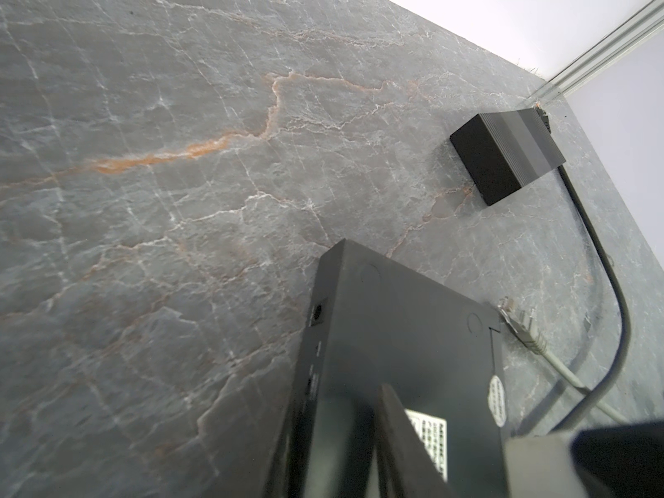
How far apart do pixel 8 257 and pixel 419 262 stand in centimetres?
17.6

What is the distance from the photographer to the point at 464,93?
29.5cm

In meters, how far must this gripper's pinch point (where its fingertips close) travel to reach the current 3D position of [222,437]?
0.037

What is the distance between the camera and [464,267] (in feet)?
0.635

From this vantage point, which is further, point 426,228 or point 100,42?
point 426,228

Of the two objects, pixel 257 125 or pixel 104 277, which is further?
pixel 257 125

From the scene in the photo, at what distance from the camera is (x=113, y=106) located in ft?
0.372

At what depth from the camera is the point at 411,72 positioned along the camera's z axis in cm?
25.3

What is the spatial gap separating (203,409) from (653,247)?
70.2cm

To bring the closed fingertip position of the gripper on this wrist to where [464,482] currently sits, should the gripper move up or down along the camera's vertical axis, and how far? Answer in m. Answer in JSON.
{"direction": "down", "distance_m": 0.032}

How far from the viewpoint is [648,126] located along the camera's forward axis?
1.591 ft

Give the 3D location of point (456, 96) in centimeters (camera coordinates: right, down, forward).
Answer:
(12.6, -14.5, 28.4)

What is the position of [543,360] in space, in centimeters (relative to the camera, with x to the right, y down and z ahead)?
(15.2, 7.5, 20.4)

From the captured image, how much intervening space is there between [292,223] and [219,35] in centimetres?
11.0

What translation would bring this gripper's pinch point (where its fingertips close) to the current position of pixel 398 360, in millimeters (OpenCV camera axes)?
(26, -11, 10)

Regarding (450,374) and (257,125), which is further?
(257,125)

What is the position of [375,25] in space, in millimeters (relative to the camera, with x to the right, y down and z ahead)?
(39, -188, 249)

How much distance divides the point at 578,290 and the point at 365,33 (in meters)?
0.295

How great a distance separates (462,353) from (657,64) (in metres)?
0.691

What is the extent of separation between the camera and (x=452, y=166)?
0.232 meters

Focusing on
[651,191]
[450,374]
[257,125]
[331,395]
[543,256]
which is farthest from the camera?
[651,191]

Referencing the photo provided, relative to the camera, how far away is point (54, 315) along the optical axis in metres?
0.085

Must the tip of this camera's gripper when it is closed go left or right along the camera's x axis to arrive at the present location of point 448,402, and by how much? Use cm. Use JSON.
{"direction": "right", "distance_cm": 4.8}

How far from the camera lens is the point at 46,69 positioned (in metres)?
0.106

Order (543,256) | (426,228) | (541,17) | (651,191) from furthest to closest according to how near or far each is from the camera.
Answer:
(651,191), (541,17), (543,256), (426,228)

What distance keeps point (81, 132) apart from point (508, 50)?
0.575 metres

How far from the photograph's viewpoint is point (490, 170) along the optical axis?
228 mm
